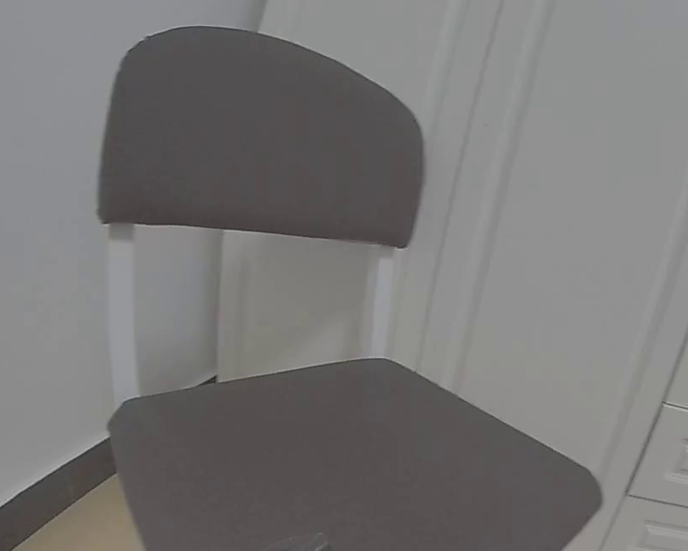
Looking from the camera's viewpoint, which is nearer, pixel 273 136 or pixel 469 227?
pixel 273 136

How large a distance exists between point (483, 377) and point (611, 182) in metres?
0.359

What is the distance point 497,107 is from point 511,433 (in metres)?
0.450

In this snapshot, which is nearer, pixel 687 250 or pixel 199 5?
pixel 687 250

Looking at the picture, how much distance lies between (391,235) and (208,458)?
0.356m

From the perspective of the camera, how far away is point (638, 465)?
56.0 cm

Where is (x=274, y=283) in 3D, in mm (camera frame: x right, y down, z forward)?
(-120, 13, 798)

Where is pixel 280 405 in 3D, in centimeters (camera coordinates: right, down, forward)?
(-7.1, 13.2, 46.8)

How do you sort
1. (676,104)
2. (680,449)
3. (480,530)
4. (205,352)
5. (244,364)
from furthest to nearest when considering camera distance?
(205,352), (244,364), (680,449), (676,104), (480,530)

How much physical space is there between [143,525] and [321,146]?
0.402 m

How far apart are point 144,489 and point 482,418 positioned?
34.9cm

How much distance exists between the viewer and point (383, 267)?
2.081 feet

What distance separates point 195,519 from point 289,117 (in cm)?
38.6

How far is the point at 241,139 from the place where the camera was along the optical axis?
46.3 cm

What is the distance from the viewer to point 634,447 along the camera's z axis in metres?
0.560

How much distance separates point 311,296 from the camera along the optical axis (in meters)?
0.766

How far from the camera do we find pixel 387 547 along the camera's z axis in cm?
28.2

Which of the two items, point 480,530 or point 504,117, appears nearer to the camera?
point 480,530

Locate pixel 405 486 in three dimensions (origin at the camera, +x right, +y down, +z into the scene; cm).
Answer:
(4.3, 17.7, 35.0)

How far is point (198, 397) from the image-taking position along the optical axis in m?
0.467

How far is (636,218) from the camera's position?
52.3 cm

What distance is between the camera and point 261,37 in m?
0.462

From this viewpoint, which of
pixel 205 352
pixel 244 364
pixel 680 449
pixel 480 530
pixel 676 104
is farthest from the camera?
pixel 205 352
